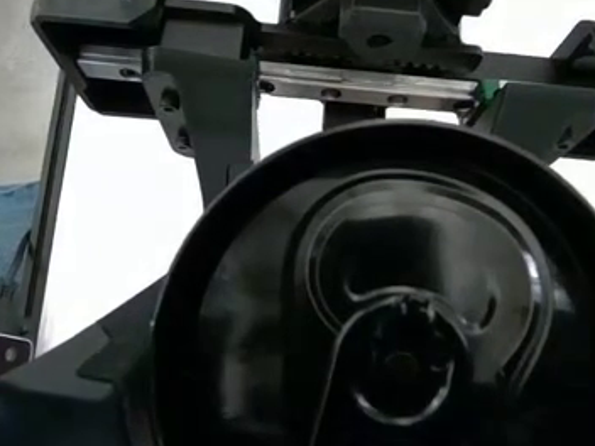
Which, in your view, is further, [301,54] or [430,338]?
[301,54]

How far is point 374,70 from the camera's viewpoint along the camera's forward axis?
14.6 centimetres

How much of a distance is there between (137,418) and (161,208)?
39.4 centimetres

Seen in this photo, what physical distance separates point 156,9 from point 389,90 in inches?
2.48

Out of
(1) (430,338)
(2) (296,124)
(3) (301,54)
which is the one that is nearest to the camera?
(1) (430,338)

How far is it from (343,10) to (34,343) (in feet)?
1.27

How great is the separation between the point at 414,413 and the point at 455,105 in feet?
0.35

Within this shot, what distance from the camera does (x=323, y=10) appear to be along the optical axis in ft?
0.46

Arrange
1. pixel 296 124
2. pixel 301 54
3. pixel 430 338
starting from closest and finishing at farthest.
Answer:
pixel 430 338 → pixel 301 54 → pixel 296 124

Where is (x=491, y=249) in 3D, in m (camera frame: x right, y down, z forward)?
(0.026, 0.004, 0.075)

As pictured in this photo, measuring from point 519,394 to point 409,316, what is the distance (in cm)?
1.8

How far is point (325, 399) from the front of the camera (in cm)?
7.0

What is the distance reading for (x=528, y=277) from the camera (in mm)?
75

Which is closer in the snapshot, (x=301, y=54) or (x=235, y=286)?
(x=235, y=286)

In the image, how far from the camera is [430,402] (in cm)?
6.9

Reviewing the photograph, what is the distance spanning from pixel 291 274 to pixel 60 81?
49.9cm

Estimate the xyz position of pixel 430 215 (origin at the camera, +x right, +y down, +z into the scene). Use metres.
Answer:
(0.018, -0.001, 0.076)

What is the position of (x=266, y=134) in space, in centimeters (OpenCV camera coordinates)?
(-2.6, -7.5, 46.4)

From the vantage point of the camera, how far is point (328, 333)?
7.3cm

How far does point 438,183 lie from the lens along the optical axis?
7.7 centimetres

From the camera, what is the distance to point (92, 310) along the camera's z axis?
43.0 centimetres

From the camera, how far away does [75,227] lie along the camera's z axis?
0.46 meters
